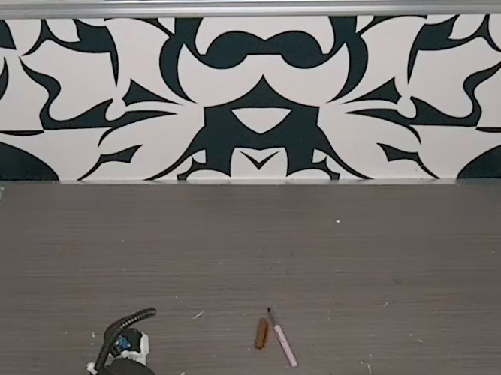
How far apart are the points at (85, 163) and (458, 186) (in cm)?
81.9
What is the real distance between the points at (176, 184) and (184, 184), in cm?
1.7
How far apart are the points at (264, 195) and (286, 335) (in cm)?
36.6
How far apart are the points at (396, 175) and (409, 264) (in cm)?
22.9
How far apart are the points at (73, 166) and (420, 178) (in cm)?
77.1
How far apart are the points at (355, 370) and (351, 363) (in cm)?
1.4
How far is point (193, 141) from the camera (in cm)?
119.7
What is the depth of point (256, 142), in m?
1.199
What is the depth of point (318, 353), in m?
0.970
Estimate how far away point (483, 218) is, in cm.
120.3
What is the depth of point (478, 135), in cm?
118.4
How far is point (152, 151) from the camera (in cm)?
121.0
